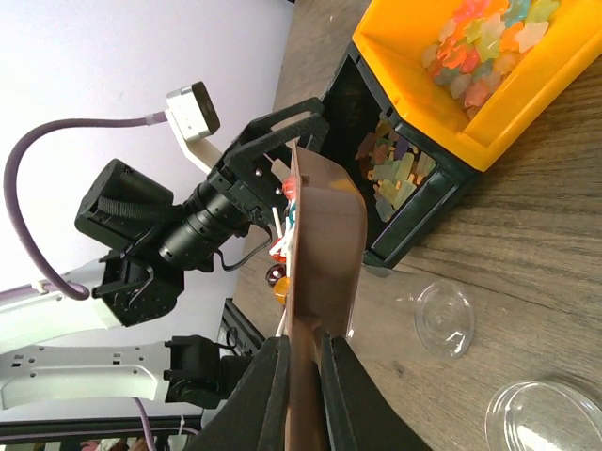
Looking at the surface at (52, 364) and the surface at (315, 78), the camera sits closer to the surface at (52, 364).
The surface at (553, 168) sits 231 mm from the camera.
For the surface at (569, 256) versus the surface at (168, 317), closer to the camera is the surface at (569, 256).
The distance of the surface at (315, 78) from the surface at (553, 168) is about 456 mm.
